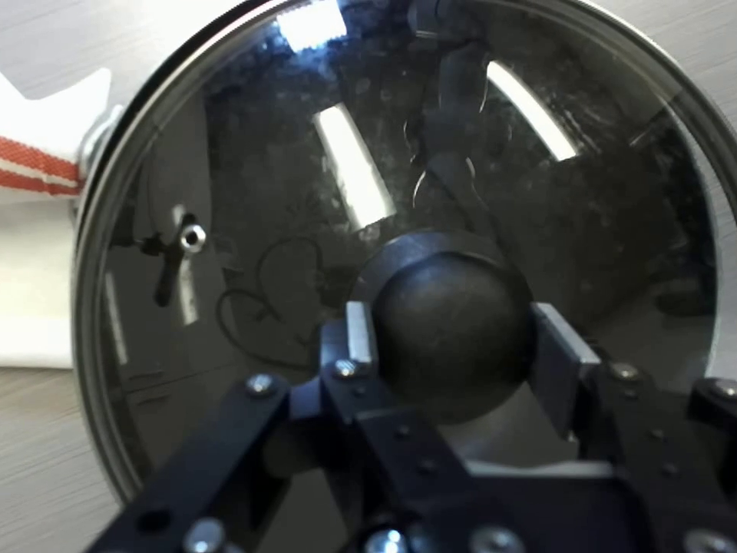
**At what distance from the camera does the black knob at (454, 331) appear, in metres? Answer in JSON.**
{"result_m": 0.151}

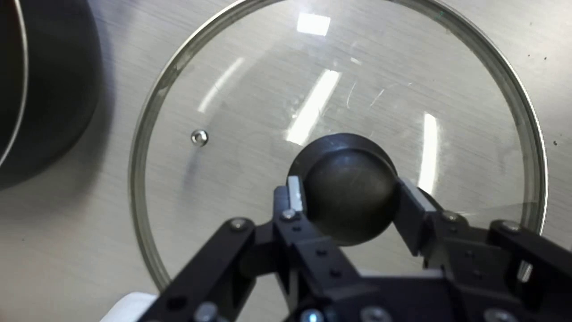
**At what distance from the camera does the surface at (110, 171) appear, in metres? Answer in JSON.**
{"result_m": 0.322}

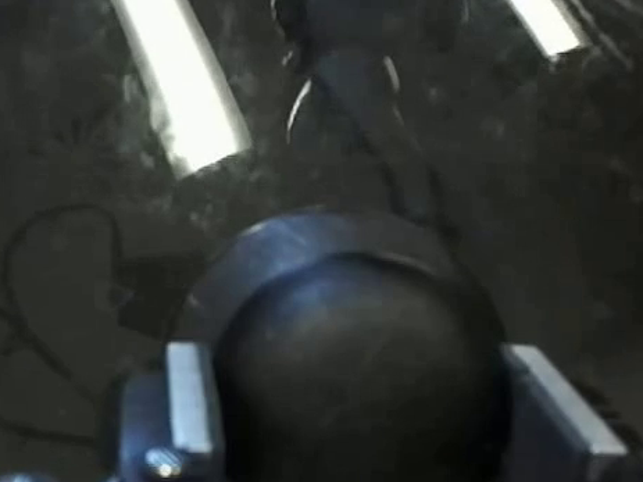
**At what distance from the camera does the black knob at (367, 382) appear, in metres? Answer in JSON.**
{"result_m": 0.151}

